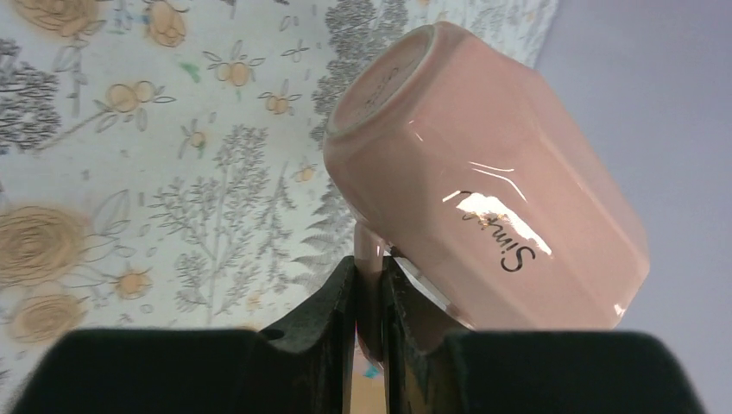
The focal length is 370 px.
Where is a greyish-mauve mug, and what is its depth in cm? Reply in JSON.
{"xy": [474, 181], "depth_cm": 10.0}
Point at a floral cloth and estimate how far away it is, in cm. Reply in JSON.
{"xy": [176, 222], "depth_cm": 21.6}
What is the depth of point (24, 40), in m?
0.136
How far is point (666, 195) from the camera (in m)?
0.505
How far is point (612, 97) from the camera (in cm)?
53.1
